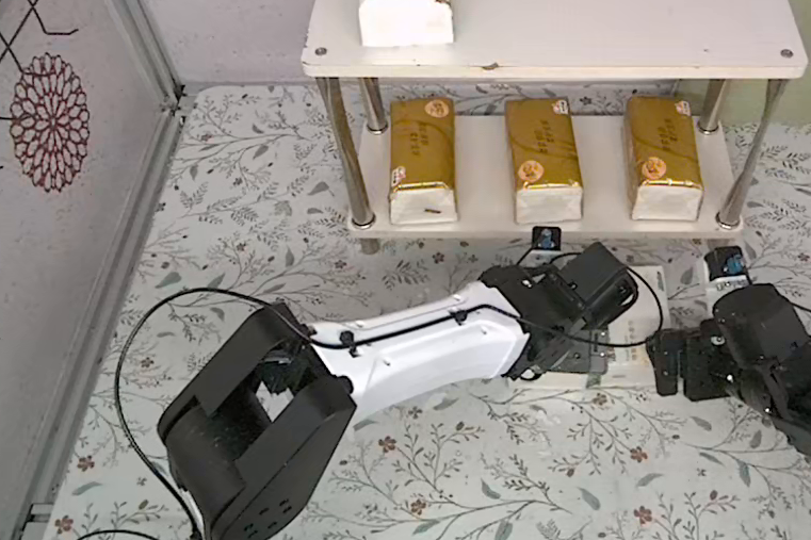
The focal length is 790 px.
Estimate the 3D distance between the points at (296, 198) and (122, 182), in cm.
28.1
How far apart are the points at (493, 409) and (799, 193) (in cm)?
53.1
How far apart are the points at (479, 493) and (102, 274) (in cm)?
60.8
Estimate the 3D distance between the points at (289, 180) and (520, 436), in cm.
48.7
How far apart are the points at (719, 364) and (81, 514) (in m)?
0.684
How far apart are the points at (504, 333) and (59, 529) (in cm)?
58.1
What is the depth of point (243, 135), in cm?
118.7
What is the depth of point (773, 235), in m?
1.068
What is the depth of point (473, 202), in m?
1.027
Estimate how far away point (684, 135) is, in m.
1.016
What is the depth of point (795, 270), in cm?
103.4
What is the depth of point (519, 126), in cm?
102.0
